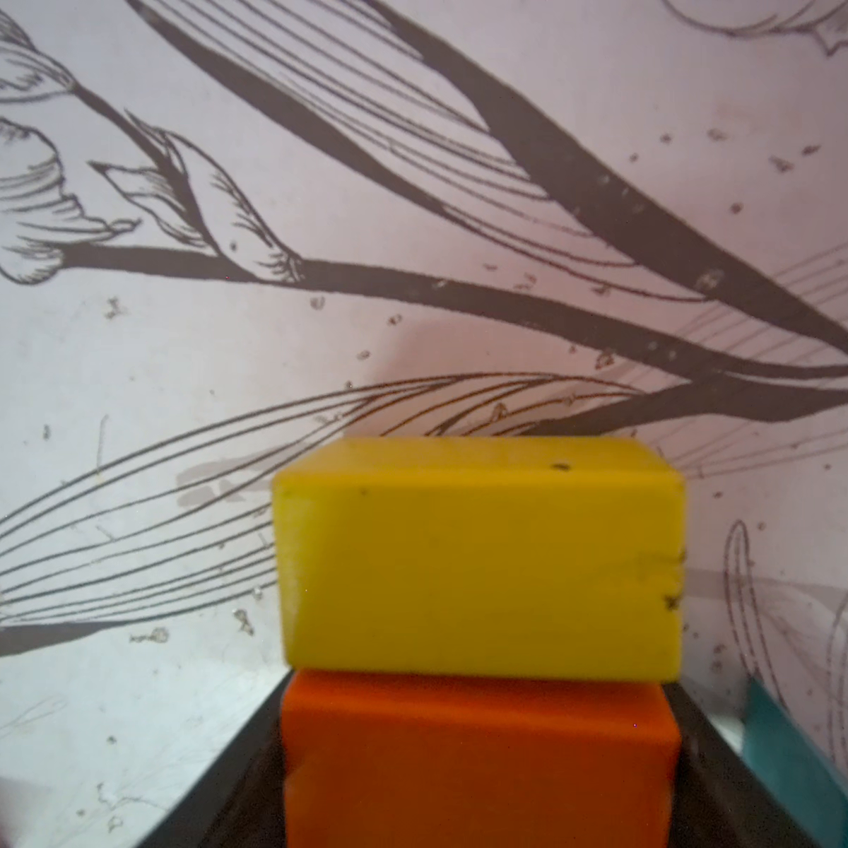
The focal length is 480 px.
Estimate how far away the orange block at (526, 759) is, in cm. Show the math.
Physical size ≈ 5.9 cm
Opposite edges: (285, 759), (677, 759)
Apparent size = 677 − 285 = 392 px
Depth = focal length × physical size / apparent size = 480 × 5.9 / 392 = 7.2 cm
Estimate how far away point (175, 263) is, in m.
0.098
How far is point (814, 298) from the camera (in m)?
0.090
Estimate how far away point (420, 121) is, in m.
0.091
